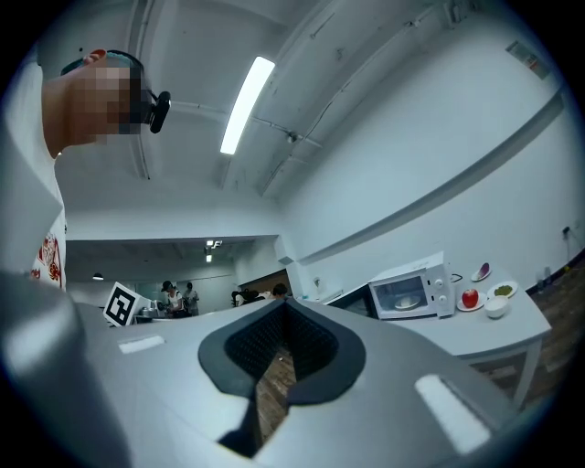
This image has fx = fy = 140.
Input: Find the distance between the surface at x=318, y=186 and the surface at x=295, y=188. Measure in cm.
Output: 64.1
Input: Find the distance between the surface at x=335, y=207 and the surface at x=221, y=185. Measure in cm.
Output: 224.5
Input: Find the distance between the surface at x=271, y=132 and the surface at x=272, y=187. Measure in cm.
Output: 124.8
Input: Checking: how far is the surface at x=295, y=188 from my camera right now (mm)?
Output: 2809
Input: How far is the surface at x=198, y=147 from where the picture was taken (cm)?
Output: 185.5
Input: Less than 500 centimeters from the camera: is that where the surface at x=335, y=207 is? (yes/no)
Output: yes
